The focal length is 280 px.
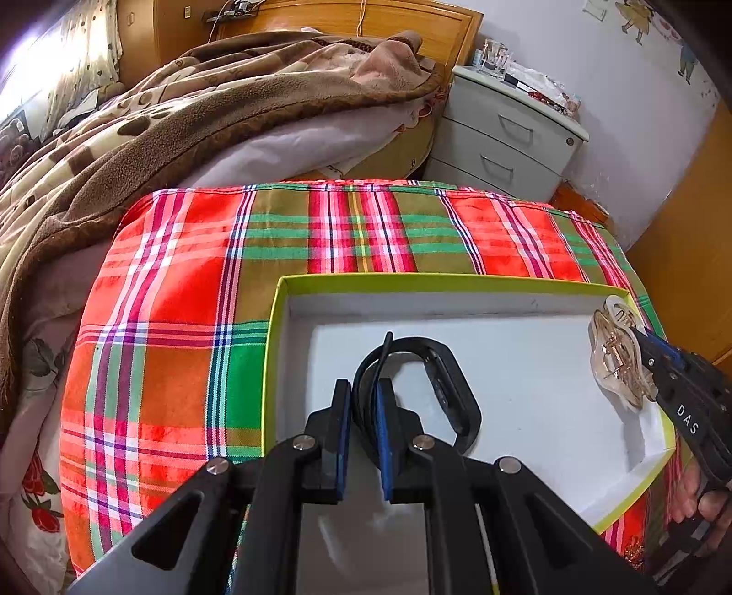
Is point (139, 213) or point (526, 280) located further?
point (139, 213)

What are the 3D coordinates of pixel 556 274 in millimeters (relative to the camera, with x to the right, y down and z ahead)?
(168, -35, 200)

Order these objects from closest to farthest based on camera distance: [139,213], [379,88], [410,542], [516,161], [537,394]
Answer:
[410,542] → [537,394] → [139,213] → [379,88] → [516,161]

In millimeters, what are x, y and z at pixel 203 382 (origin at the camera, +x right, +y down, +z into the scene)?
(-79, 34, 122)

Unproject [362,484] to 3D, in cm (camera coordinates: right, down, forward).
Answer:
(0.0, 7.4, 10.8)

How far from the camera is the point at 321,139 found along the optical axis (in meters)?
0.358

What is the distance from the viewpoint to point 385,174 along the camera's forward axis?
0.606 m

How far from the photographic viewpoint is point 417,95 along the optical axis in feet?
1.439

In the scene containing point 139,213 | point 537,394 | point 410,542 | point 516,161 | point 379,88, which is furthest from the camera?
point 516,161

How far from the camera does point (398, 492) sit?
62 millimetres

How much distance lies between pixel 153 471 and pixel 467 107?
2.887 feet

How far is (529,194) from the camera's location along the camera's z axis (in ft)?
2.190

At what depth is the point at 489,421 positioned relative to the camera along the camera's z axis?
5.10 inches

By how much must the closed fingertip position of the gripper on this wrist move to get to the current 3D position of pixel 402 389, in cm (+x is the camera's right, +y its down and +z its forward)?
(2.0, 0.2, 0.4)

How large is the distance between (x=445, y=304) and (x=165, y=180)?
32.9 centimetres

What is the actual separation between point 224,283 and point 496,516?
16.5 cm

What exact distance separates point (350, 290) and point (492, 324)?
3.62 inches

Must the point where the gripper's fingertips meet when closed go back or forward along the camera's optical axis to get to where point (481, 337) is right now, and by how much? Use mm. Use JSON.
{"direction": "forward", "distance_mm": 25}

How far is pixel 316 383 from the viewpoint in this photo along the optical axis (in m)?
0.131

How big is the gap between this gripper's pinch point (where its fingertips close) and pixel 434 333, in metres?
0.052

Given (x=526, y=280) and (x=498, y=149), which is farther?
(x=498, y=149)

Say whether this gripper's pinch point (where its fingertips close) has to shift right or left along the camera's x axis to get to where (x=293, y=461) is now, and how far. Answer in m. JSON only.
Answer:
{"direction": "left", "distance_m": 0.018}

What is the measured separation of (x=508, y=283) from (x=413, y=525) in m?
0.136

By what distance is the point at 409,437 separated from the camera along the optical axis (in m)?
0.079

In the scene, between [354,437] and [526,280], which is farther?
[526,280]

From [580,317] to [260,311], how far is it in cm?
23.4

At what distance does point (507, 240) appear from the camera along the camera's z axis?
7.92 inches
